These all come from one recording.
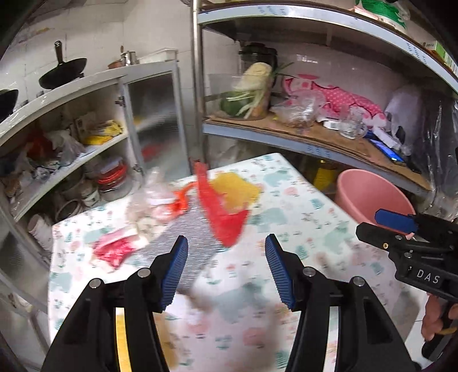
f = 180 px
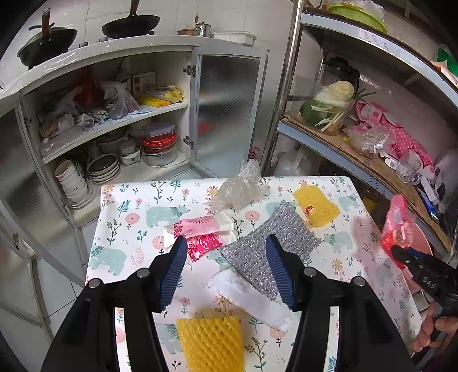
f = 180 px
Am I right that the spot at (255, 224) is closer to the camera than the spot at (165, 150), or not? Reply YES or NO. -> YES.
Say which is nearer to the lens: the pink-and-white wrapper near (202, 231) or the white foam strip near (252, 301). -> Should be the white foam strip.
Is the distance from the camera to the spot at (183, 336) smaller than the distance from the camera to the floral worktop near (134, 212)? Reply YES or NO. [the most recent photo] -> YES.
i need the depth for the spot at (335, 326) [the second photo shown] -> Roughly 14.3 cm from the viewpoint.
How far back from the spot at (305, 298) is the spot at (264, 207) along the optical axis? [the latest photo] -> Approximately 21.6 cm.
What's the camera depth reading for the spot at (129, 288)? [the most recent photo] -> About 6.2 cm.
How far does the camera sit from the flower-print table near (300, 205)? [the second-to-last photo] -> 28.0 cm or so.
